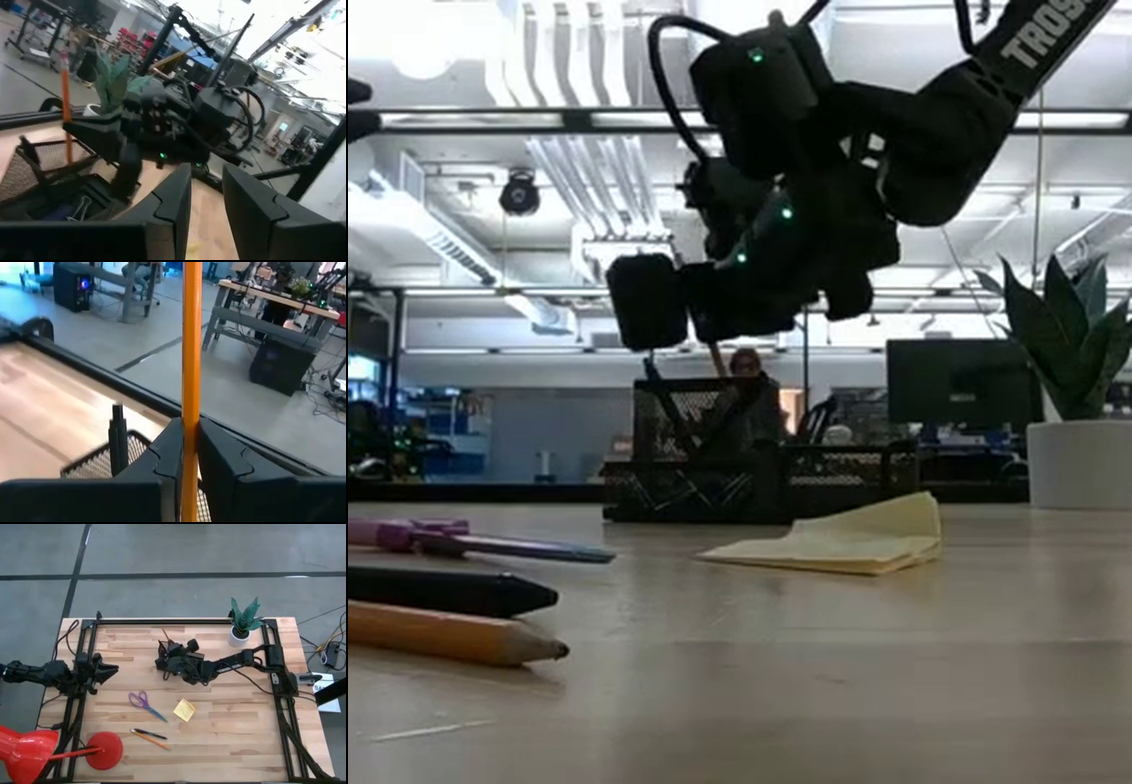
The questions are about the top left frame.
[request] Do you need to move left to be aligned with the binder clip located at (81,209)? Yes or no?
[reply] Yes
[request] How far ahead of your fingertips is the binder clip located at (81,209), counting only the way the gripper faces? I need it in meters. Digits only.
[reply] 0.203
